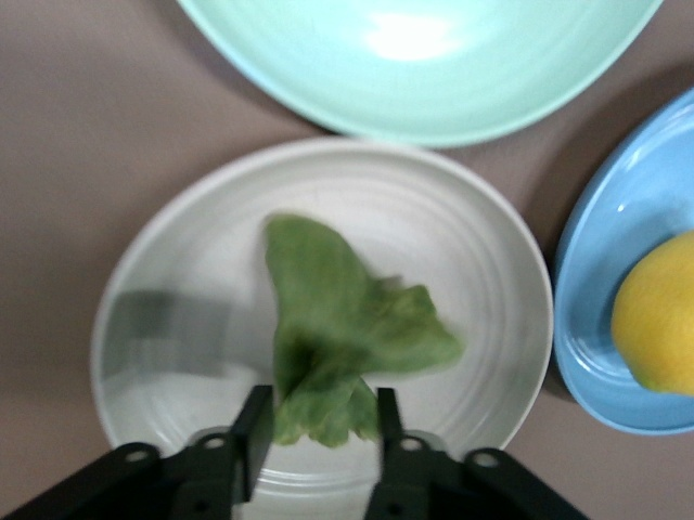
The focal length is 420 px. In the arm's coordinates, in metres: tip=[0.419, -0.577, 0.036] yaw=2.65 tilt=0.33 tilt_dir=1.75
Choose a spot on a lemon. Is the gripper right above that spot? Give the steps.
Lemon: pixel (654, 302)
Going straight down, the gripper lands at: (322, 418)
Error right in the picture ≈ 0.154 m
Error up in the picture ≈ 0.030 m
Picture right, in the arm's axes = (cos(yaw), sin(yaw)) = (cos(2.65), sin(2.65)) = (-0.882, 0.472)
Picture up, in the arm's axes = (-sin(yaw), cos(yaw)) = (-0.472, -0.882)
Move = error right × picture right + error up × picture up = 0.154 × (-0.882, 0.472) + 0.030 × (-0.472, -0.882) = (-0.150, 0.046) m
Target = tip + move = (0.419, -0.577) + (-0.150, 0.046) = (0.269, -0.531) m
Distance to move = √((-0.150)² + 0.046²) = 0.157 m
Lined up (within 0.02 m)? 0.157 ≥ 0.02, so no
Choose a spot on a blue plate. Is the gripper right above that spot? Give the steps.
Blue plate: pixel (637, 203)
Going straight down, the gripper lands at: (322, 418)
Error right in the picture ≈ 0.162 m
Error up in the picture ≈ 0.071 m
Picture right, in the arm's axes = (cos(yaw), sin(yaw)) = (cos(2.65), sin(2.65)) = (-0.882, 0.472)
Picture up, in the arm's axes = (-sin(yaw), cos(yaw)) = (-0.472, -0.882)
Move = error right × picture right + error up × picture up = 0.162 × (-0.882, 0.472) + 0.071 × (-0.472, -0.882) = (-0.176, 0.014) m
Target = tip + move = (0.419, -0.577) + (-0.176, 0.014) = (0.243, -0.563) m
Distance to move = √((-0.176)² + 0.014²) = 0.177 m
Lined up (within 0.02 m)? 0.177 ≥ 0.02, so no
